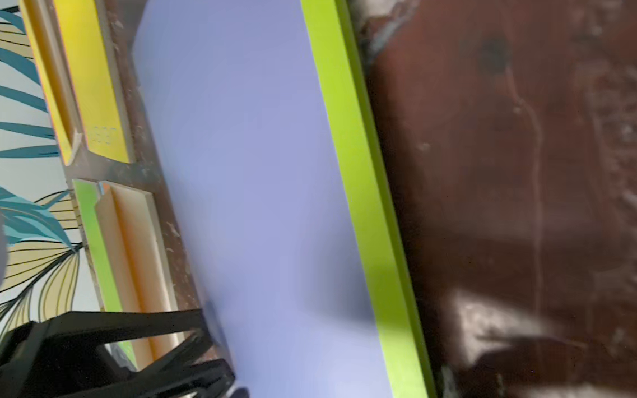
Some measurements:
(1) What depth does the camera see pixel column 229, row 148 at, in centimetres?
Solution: Close to 15.0 centimetres.
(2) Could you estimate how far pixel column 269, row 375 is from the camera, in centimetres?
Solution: 17.2 centimetres, roughly.
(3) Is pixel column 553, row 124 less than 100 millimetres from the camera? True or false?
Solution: true
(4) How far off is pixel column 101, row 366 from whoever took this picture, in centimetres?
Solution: 20.6 centimetres or so.
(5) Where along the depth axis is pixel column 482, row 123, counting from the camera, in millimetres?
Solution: Roughly 77 millimetres from the viewpoint.
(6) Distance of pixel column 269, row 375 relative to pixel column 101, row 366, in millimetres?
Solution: It's about 98 millimetres.
